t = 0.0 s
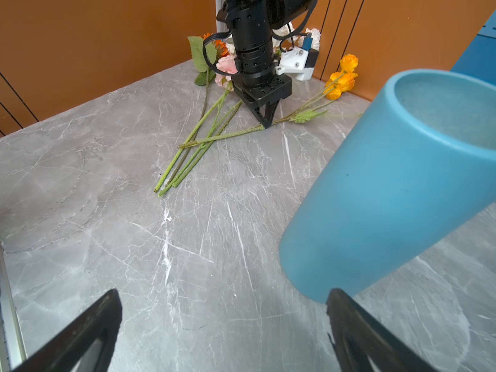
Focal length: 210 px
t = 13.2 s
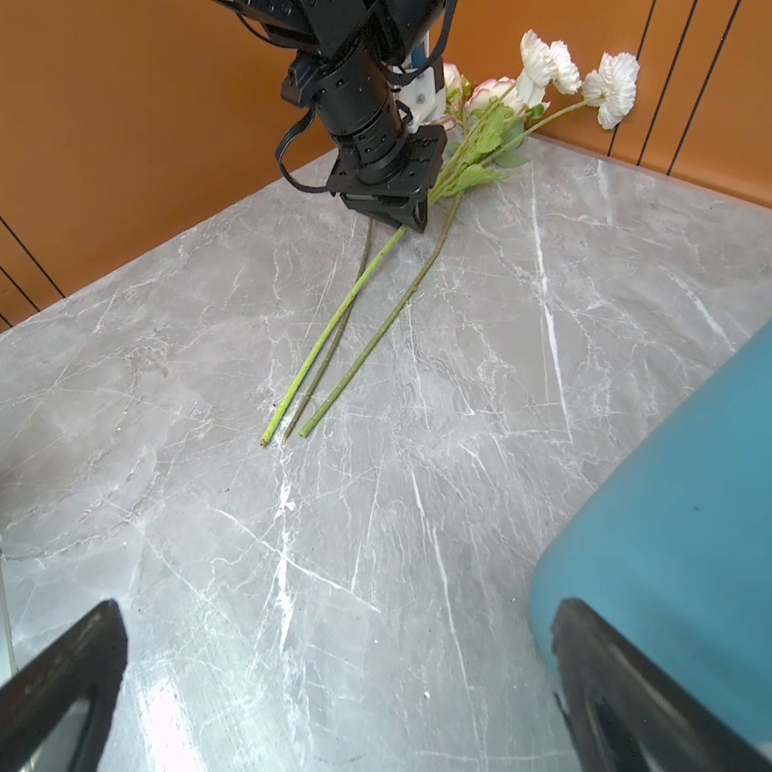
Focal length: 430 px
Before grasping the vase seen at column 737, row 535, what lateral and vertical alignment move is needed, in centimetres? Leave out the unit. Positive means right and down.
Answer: [9.3, -1.1]
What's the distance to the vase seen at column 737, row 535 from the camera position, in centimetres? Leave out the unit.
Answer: 10.0
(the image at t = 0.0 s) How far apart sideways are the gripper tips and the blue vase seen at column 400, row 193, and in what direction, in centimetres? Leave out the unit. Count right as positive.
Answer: 9.5
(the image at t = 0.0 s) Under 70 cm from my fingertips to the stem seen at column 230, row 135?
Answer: Yes
